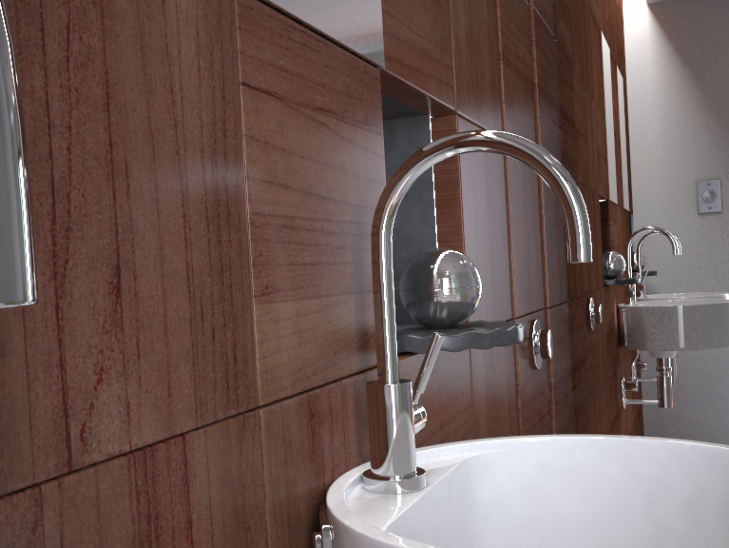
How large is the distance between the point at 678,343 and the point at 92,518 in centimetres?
178

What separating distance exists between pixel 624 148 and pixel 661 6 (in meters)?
0.33

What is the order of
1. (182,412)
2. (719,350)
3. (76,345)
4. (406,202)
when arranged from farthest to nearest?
(719,350)
(406,202)
(182,412)
(76,345)

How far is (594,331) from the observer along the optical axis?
2.06 m

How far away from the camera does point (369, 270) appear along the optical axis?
863 mm

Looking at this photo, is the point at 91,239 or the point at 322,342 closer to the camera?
the point at 91,239

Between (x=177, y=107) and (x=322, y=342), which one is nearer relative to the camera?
(x=177, y=107)

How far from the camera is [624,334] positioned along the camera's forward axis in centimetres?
204

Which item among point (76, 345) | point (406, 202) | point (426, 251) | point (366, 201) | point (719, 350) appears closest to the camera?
point (76, 345)

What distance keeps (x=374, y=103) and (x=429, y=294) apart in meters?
0.25

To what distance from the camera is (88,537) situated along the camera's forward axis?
45 cm

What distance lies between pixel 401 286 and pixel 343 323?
266 millimetres

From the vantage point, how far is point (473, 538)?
866 millimetres

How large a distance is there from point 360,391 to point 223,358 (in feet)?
0.85

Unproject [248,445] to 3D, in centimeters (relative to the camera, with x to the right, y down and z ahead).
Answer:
(-9, 13, 61)

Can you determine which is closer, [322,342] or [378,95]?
[322,342]

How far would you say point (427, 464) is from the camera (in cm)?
84

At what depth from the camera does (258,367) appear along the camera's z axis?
2.09 ft

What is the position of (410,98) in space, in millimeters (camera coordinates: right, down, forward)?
(59, -228, 1108)

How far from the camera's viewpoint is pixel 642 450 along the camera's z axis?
863 millimetres

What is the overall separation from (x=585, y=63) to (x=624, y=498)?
1.42 meters

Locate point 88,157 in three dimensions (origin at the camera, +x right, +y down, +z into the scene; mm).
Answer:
(-154, -65, 465)

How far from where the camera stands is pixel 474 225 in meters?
1.29
